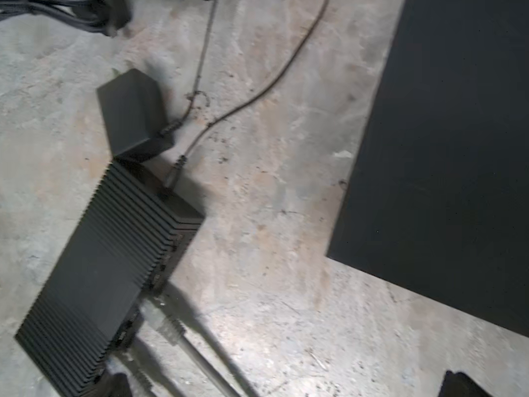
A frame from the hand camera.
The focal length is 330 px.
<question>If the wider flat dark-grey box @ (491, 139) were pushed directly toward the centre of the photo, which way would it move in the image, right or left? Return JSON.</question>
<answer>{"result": "left"}</answer>
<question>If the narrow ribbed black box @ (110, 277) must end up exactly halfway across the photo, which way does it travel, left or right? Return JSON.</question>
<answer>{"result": "right"}</answer>
